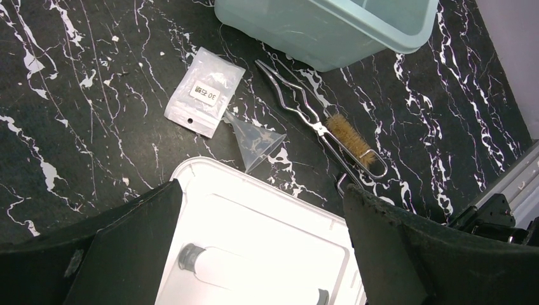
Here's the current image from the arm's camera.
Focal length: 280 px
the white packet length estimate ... 3.6 inches
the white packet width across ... 2.3 inches
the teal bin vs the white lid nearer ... the teal bin
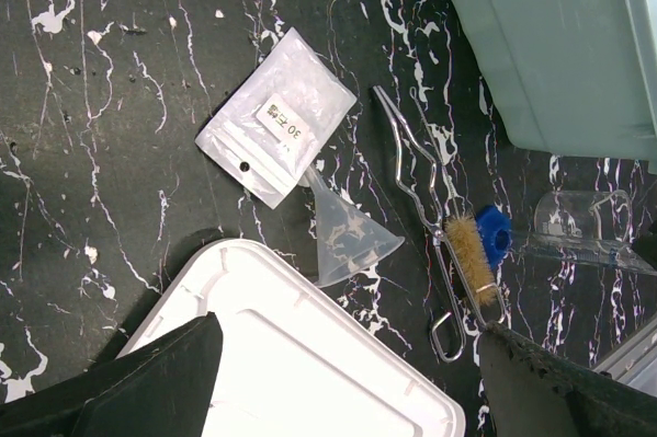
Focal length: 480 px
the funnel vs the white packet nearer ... the white packet
